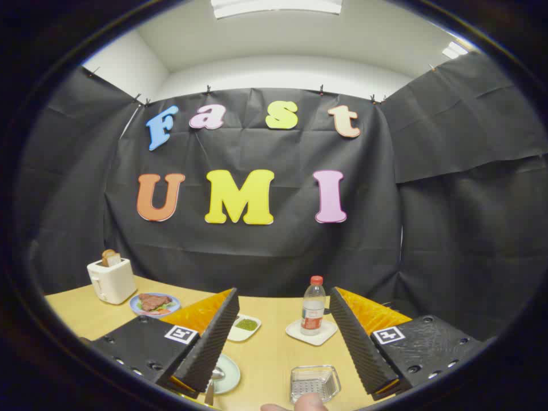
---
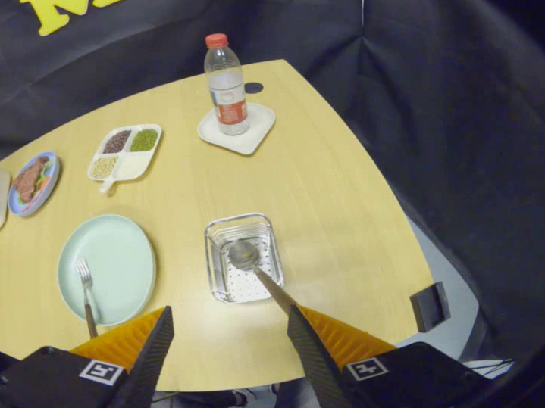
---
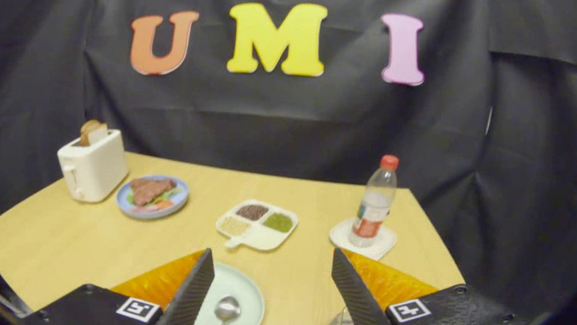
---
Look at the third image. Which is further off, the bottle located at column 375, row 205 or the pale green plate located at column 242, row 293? bottle
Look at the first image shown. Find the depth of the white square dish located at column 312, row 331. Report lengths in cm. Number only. 38.0
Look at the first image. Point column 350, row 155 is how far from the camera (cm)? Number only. 96.7
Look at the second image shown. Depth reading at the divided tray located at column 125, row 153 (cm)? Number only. 43.9
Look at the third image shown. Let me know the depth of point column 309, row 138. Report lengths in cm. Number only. 85.9
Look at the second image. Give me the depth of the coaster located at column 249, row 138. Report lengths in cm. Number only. 45.4
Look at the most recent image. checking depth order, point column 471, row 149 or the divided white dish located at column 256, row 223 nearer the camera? divided white dish located at column 256, row 223
